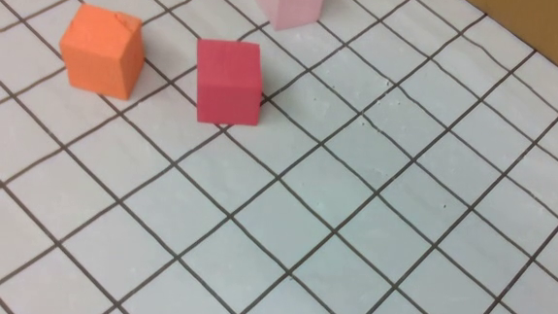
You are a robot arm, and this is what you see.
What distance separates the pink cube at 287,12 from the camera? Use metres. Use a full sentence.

In this image, the depth of the pink cube at 287,12 is roughly 0.412m.

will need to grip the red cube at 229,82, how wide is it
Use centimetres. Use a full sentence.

The true width of the red cube at 229,82 is 3.7cm.

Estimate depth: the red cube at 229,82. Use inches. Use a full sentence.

The red cube at 229,82 lies at roughly 13.6in from the camera.

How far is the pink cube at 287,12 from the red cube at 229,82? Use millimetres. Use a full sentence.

distance from the pink cube at 287,12 to the red cube at 229,82 is roughly 98mm

